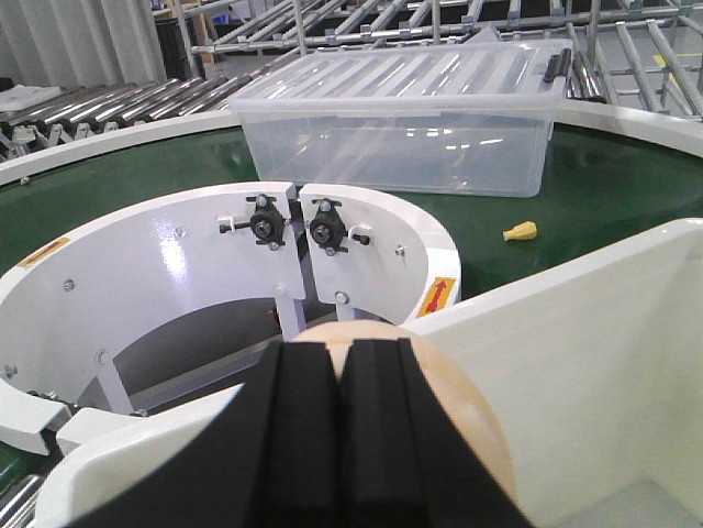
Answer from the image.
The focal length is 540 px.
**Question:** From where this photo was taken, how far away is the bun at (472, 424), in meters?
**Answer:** Around 0.162 meters.

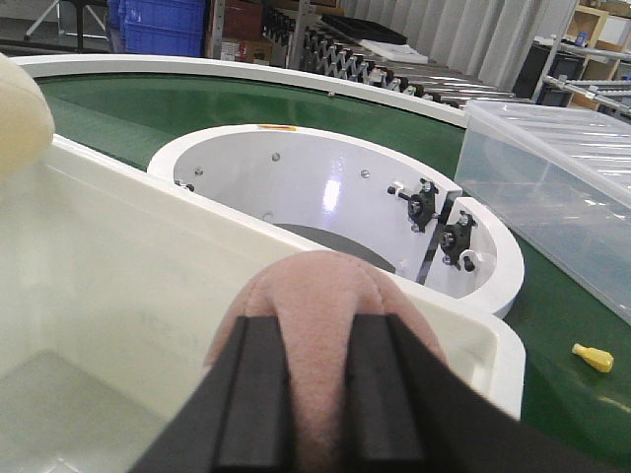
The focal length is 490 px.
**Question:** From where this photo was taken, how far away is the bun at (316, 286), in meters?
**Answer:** Around 0.117 meters.

